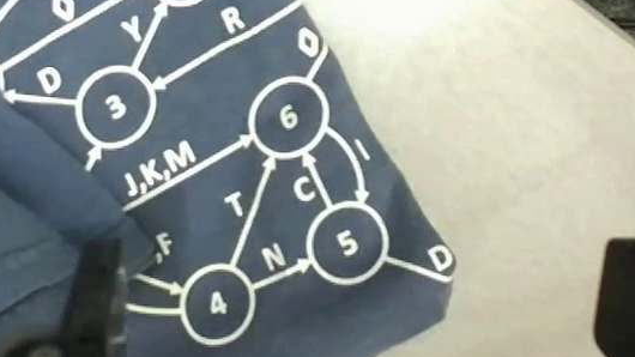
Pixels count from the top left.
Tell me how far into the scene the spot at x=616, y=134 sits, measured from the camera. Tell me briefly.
That's 0.342 m.
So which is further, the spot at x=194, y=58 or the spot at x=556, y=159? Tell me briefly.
The spot at x=556, y=159 is the farther one.
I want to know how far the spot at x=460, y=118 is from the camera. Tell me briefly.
The depth is 0.328 m.
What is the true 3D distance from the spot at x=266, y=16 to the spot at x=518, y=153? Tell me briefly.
That's roughly 0.109 m.
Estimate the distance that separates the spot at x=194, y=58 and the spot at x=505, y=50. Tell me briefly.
Around 0.112 m, point to point.
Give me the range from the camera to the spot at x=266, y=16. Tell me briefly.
The depth is 0.293 m.
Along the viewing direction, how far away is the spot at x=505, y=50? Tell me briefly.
0.326 m or so.
